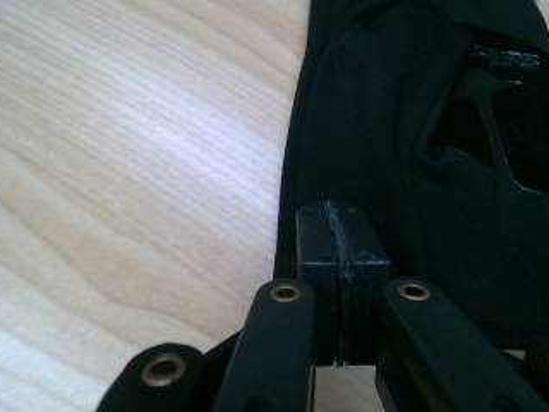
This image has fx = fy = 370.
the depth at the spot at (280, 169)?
4.8in.
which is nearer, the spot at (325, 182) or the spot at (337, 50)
The spot at (325, 182).
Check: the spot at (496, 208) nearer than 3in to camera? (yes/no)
No.
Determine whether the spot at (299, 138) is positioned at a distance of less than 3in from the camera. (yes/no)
No.
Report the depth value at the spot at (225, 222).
4.8in.
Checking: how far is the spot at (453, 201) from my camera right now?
4.2in.
